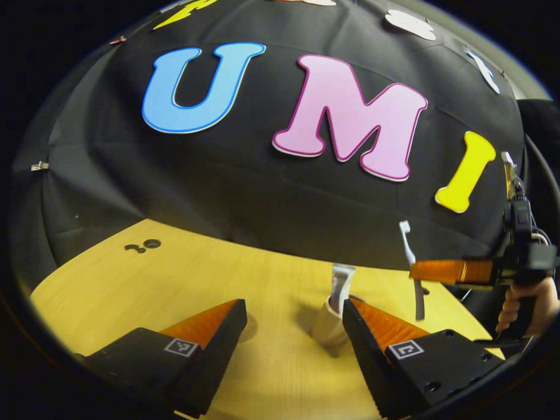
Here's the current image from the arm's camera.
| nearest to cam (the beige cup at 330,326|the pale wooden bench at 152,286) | beige cup |
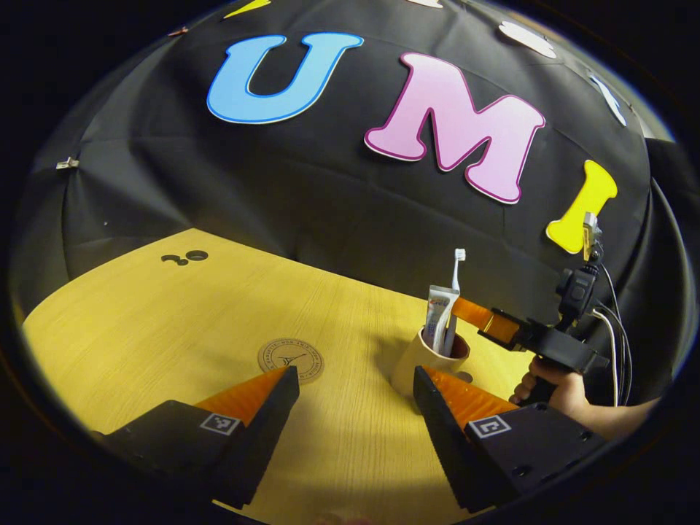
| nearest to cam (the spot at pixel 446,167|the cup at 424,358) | cup at 424,358 |
